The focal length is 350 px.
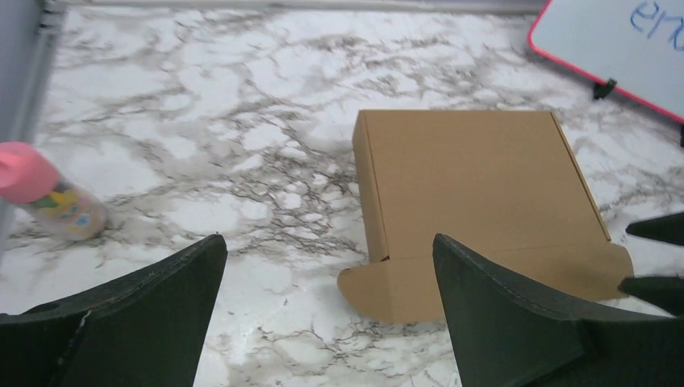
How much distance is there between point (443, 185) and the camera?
38.1cm

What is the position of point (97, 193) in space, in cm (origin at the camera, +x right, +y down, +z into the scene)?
(-27.7, -0.4, 38.6)

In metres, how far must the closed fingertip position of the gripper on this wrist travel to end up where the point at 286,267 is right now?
0.24

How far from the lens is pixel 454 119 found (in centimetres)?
42.5

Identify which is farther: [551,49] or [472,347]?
[551,49]

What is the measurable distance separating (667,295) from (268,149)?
16.07 inches

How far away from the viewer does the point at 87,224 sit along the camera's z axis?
34.0cm

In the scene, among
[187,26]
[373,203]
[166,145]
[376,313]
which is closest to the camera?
[376,313]

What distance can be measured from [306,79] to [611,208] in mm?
464

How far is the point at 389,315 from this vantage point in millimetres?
320

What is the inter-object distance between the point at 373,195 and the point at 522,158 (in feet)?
0.63

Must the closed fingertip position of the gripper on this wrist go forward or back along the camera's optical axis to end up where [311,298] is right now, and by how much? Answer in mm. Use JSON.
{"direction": "forward", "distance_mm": 220}

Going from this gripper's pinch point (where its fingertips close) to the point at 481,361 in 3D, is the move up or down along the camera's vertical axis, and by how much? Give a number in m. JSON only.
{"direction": "down", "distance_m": 0.028}

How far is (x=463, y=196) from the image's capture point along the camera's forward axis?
37.9cm

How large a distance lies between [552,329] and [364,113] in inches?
14.46

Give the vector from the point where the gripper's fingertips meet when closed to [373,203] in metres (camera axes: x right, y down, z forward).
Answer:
(0.037, -0.012, 0.217)

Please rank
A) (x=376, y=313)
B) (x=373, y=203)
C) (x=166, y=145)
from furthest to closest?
(x=166, y=145) → (x=373, y=203) → (x=376, y=313)

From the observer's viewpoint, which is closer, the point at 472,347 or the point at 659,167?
the point at 472,347

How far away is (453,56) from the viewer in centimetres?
56.9

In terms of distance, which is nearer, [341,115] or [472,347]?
[472,347]

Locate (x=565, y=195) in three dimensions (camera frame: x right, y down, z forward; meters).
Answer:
(0.254, -0.002, 0.400)

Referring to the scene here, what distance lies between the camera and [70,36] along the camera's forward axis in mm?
479

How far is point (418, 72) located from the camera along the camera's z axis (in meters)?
0.54

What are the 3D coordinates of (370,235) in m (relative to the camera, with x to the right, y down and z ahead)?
(0.027, 0.042, 0.380)

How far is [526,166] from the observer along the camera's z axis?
16.11 inches

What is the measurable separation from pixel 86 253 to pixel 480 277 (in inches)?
15.83

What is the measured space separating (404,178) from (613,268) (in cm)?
24.2
